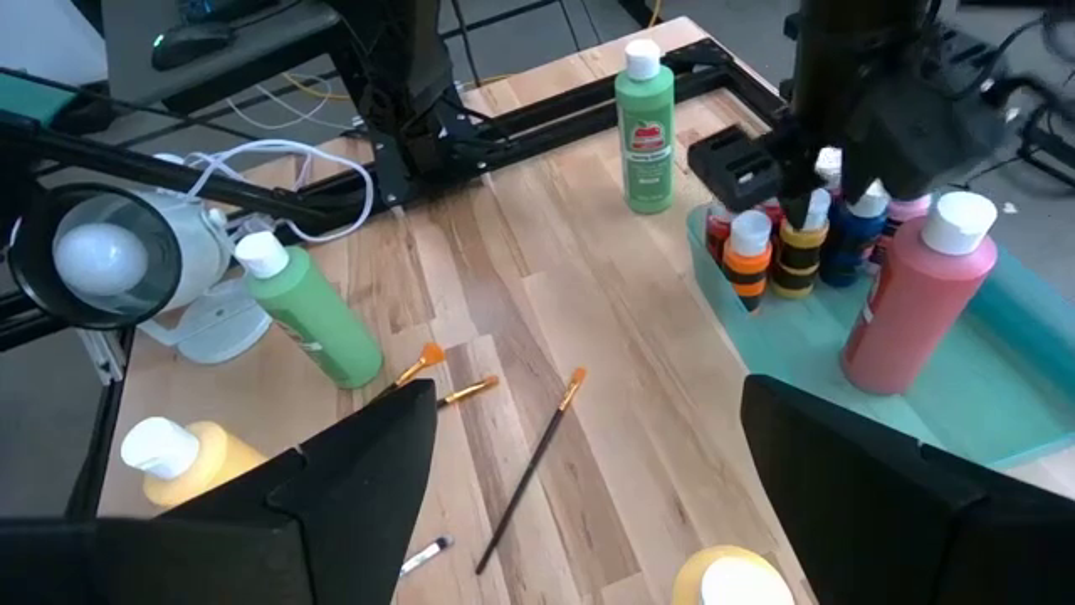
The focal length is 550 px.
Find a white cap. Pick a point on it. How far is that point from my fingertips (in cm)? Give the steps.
Where the fingertips would meet: at (602, 395), depth: about 10.9 cm
White cap: at (961, 219), depth: about 27.8 cm
Forward = object depth - fingertip depth = 27.8 - 10.9 = 16.9 cm
Right of the fingertips: about 20.2 cm
Down from the fingertips: about -6.1 cm
Total distance = sqrt(forward^2 + right^2 + down^2) = sqrt(16.9^2 + 20.2^2 + (-6.1)^2) = 27.0 cm
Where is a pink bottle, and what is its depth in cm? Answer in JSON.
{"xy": [943, 251], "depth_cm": 29.0}
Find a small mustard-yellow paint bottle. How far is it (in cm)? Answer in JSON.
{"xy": [726, 577], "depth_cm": 20.0}
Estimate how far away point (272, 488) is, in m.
0.063
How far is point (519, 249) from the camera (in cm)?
55.3
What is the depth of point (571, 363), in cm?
46.0
